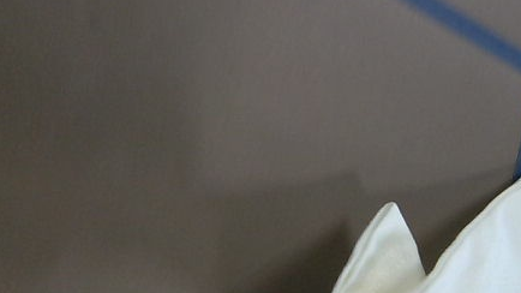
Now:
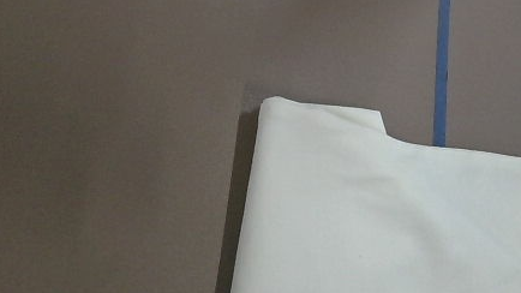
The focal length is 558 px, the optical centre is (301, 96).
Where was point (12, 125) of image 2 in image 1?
out of view
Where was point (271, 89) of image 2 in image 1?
out of view
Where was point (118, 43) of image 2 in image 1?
out of view
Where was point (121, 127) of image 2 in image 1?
out of view
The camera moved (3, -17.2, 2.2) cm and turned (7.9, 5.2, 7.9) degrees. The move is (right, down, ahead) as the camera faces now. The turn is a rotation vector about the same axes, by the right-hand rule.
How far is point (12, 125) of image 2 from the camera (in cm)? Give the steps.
In image 1: out of view, so can't triangulate
Depth ≈ 22.7 cm
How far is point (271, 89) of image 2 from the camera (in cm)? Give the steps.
In image 1: out of view, so can't triangulate
Depth ≈ 29.5 cm
